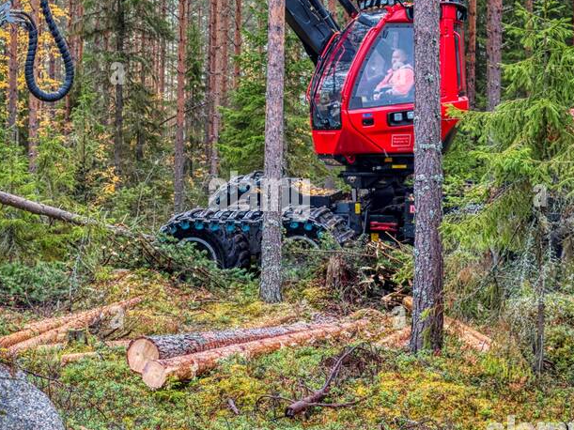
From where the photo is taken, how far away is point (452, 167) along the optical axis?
47.4 ft

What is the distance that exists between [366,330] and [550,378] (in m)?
2.51

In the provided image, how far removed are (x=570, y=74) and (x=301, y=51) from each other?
45.3 ft

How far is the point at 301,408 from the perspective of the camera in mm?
8149

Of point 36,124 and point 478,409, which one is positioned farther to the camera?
point 36,124

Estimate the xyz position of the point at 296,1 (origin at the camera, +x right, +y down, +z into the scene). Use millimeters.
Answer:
(144, -3438, 13634)

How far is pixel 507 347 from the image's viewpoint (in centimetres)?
865

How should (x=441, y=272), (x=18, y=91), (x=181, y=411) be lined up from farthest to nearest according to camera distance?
(x=18, y=91) → (x=441, y=272) → (x=181, y=411)

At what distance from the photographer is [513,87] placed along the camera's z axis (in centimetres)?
905

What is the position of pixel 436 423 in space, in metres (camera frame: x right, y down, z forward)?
(1.41, 1.97, 7.90)

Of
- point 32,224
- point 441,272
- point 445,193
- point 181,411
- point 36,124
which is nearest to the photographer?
point 181,411

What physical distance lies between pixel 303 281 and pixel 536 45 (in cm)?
603

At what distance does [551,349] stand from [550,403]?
142 cm

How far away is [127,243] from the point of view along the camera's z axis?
13.7 metres

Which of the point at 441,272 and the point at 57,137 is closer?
the point at 441,272

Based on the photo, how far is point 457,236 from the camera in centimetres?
886

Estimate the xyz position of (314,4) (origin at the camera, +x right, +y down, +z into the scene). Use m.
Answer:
(0.43, -3.38, 13.60)

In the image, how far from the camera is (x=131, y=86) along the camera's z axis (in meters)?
23.9

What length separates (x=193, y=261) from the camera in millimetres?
13611

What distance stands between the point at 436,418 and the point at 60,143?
1034 centimetres

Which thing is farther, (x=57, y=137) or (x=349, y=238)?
(x=57, y=137)

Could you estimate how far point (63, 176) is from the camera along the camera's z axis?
47.6ft

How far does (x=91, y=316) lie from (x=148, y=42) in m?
30.8
